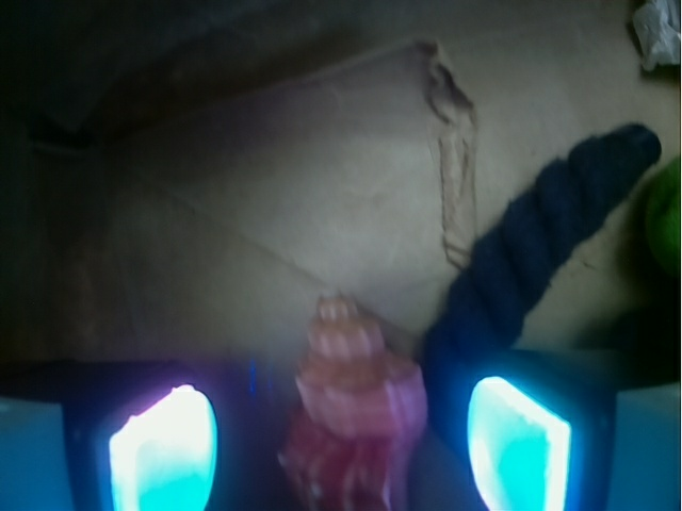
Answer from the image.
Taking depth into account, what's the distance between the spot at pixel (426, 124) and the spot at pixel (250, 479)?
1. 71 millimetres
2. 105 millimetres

2. 105 millimetres

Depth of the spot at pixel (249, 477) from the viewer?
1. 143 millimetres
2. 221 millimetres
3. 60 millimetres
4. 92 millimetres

4. 92 millimetres

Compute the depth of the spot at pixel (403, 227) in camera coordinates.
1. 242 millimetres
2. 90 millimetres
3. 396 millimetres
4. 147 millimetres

2. 90 millimetres

